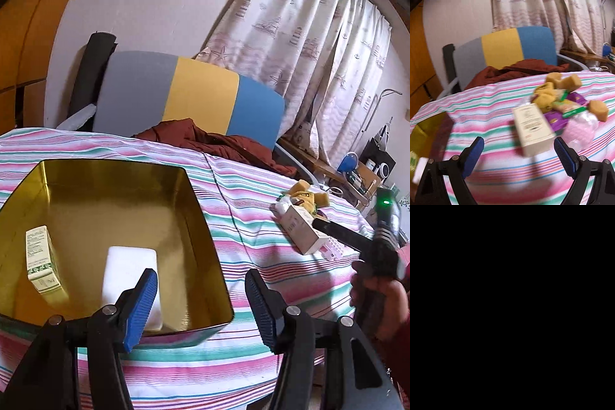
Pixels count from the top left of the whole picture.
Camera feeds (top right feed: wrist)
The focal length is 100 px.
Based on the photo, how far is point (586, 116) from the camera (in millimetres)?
162

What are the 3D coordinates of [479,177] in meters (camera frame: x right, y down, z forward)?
(-0.067, 0.142, 0.138)

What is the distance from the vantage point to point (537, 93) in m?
0.232

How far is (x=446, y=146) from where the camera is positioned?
0.209 metres

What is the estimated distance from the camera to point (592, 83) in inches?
12.47

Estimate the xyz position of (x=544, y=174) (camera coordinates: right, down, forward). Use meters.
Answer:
(0.052, 0.119, 0.124)

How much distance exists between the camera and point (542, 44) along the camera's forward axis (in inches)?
32.88

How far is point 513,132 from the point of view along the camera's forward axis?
213 millimetres

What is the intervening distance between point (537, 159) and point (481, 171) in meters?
0.113

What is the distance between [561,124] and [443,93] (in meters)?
0.871

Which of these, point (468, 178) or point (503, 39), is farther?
point (503, 39)

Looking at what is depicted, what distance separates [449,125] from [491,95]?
0.652 ft

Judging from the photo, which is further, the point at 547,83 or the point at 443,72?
the point at 443,72

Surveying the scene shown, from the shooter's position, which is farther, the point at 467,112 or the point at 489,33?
the point at 489,33

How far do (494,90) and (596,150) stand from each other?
1.342 feet

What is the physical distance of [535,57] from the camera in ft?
2.919

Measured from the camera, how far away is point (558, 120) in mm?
181
